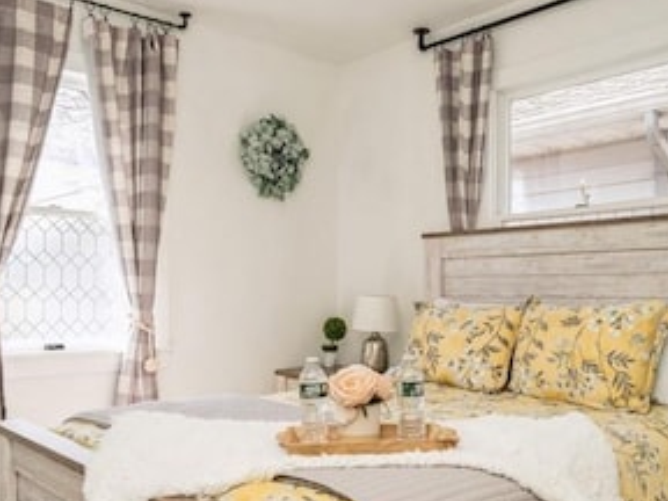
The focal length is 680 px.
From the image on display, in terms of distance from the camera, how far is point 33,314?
328 cm

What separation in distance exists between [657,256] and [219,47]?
101 inches

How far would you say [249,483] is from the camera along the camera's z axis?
1439mm

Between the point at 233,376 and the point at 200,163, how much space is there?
1209 millimetres

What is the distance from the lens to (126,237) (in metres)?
3.46

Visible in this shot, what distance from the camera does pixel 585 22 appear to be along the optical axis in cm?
327

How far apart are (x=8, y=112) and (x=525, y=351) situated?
2450mm

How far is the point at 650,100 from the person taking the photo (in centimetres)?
309

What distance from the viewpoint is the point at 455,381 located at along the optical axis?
282cm

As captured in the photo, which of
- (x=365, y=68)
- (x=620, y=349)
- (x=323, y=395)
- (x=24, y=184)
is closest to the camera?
(x=323, y=395)

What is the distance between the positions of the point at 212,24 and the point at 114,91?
0.72 meters

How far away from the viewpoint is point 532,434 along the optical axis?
170 centimetres

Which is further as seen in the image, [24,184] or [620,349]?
[24,184]

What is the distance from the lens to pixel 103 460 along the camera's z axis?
1.60 m

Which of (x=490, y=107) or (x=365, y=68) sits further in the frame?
(x=365, y=68)

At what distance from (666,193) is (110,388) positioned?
279 centimetres

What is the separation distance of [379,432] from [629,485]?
0.70 metres

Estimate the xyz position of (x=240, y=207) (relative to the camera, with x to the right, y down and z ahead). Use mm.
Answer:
(-538, -234, 3996)

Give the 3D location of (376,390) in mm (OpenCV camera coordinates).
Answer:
(107, 350, 1663)

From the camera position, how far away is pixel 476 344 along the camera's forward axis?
9.28 feet

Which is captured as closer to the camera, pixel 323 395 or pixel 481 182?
pixel 323 395

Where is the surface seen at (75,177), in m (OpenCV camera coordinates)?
(-1.27, -0.35, 3.44)

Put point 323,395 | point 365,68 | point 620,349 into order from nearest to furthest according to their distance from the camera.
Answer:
point 323,395, point 620,349, point 365,68
